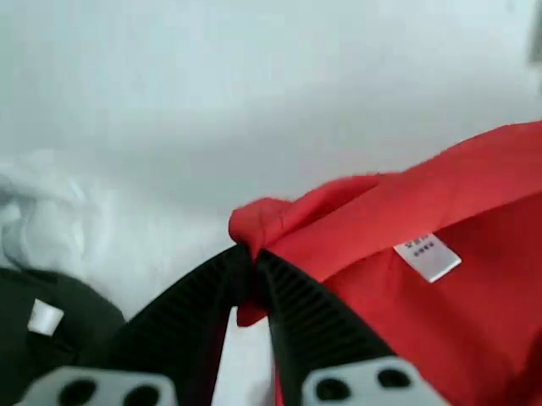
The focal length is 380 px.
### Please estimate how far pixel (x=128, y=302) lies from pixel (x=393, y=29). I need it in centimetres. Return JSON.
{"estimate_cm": 24.9}

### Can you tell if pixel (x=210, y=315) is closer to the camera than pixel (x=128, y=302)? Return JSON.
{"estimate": true}

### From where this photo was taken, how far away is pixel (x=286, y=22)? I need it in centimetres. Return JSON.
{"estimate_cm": 24.6}

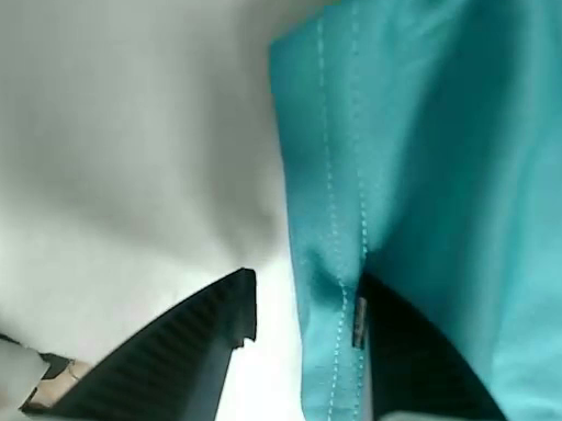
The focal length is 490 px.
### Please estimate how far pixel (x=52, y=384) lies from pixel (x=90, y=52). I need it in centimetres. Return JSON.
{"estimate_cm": 10.4}

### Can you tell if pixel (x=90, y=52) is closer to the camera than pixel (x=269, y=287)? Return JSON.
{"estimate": true}

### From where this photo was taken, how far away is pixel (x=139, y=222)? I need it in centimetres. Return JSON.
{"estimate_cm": 11.1}

